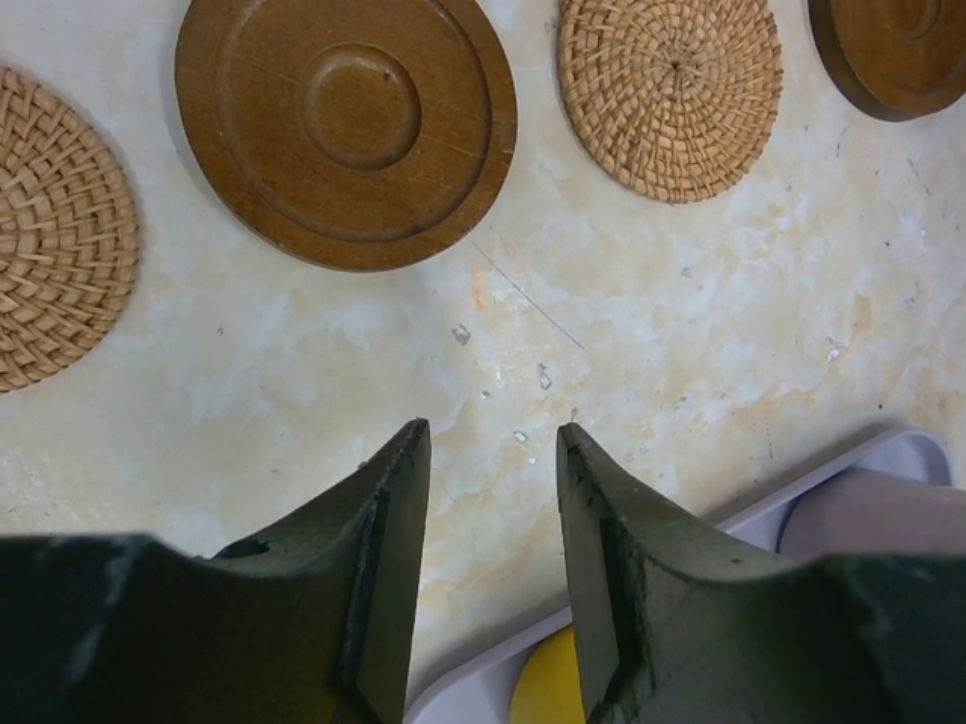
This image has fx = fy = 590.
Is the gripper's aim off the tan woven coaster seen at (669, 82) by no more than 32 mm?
No
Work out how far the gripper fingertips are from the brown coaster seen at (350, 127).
118 mm in a straight line.
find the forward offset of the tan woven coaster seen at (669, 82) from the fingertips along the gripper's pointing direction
Looks like 157 mm.
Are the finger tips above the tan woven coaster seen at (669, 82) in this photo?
No.
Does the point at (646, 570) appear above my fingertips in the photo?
No.
